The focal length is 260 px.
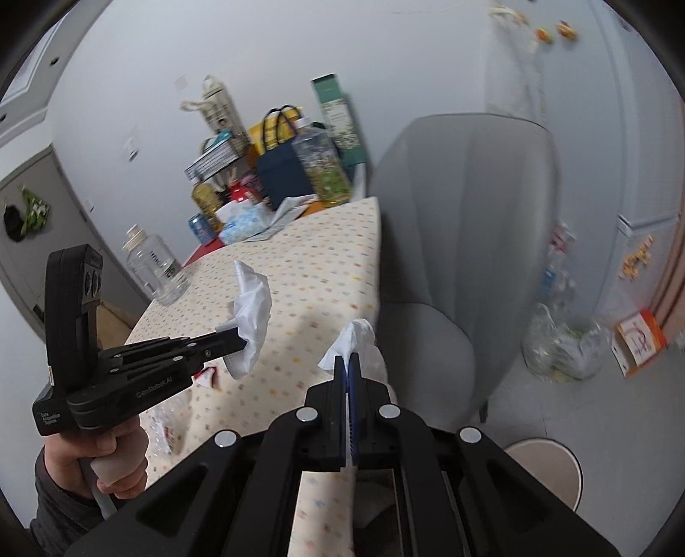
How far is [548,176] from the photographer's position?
0.230m

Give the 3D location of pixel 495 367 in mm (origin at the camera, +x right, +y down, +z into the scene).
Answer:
(254, 122, 373)

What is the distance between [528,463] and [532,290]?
47.0 cm

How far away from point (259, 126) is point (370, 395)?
0.914m

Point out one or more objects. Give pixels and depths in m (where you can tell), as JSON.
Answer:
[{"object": "glass jar", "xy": [156, 270]}, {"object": "round stool", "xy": [552, 471]}, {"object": "mask", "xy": [253, 309], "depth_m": 0.187}, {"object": "crumpled white tissue", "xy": [355, 339], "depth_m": 0.126}]

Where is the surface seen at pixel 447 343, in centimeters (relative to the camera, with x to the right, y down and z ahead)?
(24.4, 11.4, 57.1)

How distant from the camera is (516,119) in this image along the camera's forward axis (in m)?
0.279

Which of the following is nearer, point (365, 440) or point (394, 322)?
point (365, 440)

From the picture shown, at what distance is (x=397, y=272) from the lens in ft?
2.211

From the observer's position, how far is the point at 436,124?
17.43 inches

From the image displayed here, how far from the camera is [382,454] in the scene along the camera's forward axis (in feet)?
0.215

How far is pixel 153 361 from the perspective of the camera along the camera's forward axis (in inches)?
4.96

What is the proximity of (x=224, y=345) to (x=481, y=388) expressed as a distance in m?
0.454

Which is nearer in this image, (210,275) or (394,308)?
(210,275)

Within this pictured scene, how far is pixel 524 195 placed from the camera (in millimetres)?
266

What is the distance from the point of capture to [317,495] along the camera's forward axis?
0.181 meters

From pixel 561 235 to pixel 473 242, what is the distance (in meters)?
0.694

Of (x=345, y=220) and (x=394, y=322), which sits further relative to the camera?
(x=394, y=322)
